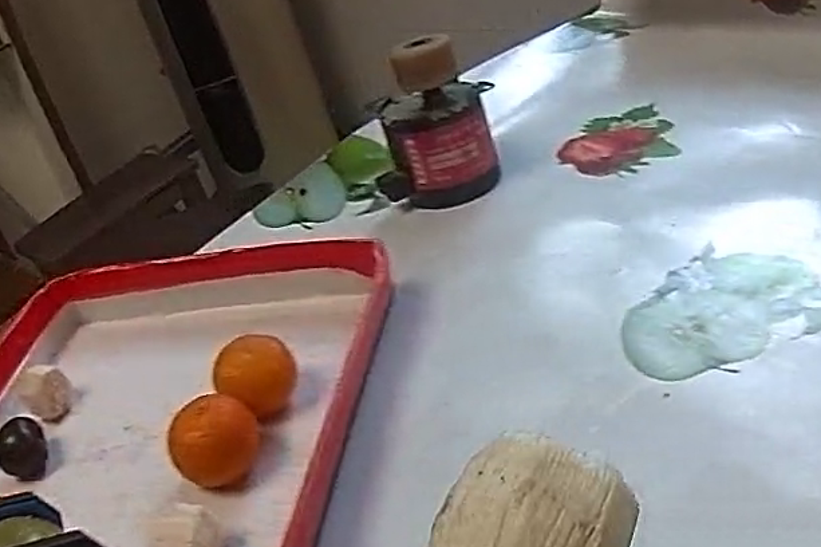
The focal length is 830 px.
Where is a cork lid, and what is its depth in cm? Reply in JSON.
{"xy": [425, 63], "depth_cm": 40.4}
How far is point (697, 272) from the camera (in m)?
0.352
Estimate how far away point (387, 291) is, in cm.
35.9
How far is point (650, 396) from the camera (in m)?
0.300
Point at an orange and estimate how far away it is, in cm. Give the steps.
Location: (209, 432)
Edges: (191, 482), (233, 398)
Size in the image = sqrt((233 - 191)**2 + (482 - 398)**2) = 94 px
Actual size ~ 3.6 cm
Depth = focal length * actual size / size in the image = 830 * 3.6 / 94 = 31.8 cm
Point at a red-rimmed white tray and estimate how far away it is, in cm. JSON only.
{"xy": [135, 335], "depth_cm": 40.4}
